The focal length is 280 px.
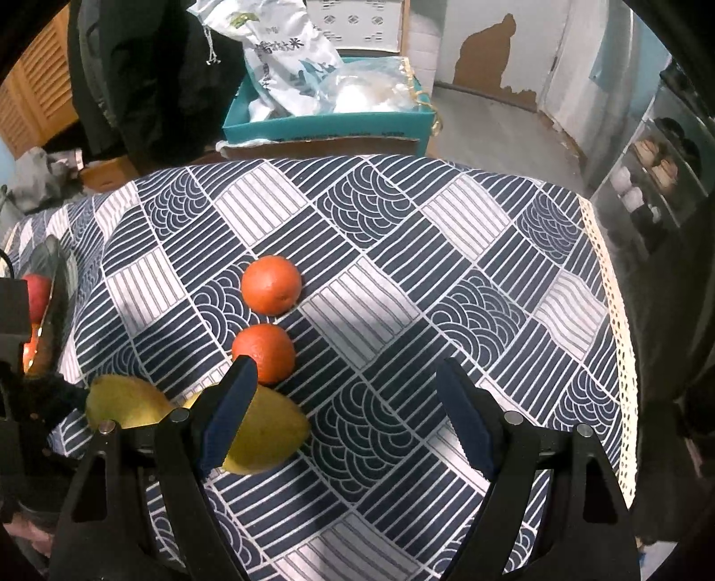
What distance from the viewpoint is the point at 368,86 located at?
375 mm

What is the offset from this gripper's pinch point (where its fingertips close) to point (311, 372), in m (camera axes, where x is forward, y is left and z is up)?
(0.073, 0.027, -0.027)

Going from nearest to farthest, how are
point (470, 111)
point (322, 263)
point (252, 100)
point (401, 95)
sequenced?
point (322, 263) < point (401, 95) < point (252, 100) < point (470, 111)

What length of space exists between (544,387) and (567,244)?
160 millimetres

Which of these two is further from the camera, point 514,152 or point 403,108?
point 514,152

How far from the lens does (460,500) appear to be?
5.76 inches

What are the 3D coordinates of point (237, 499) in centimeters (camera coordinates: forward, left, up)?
(14.4, 7.7, -15.1)

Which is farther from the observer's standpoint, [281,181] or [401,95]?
[401,95]

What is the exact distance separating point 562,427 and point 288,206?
12.87 inches

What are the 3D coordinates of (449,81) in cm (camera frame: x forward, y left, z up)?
(111.8, -56.8, 113.8)

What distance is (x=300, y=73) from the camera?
14.12 inches

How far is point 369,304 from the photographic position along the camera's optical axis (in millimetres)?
224

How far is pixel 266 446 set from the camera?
0.130m

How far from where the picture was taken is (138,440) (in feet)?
0.191

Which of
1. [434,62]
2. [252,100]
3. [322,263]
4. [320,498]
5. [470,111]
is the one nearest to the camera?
[320,498]

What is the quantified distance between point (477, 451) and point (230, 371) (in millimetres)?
92

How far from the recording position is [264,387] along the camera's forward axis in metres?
0.156

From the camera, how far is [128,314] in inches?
8.06

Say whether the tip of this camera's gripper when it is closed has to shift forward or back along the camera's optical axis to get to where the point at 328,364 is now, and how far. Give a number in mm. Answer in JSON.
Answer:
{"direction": "forward", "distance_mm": 76}

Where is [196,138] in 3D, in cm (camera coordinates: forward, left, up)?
(60.4, 41.7, 42.1)

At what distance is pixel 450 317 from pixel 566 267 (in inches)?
5.88

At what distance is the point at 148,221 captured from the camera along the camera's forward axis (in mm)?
247

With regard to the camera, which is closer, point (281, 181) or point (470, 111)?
point (281, 181)

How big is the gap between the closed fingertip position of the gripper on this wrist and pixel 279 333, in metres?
0.069

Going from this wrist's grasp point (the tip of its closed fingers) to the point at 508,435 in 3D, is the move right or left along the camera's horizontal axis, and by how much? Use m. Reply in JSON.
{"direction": "right", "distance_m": 0.048}

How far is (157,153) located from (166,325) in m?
0.727

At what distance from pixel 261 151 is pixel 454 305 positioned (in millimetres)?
386
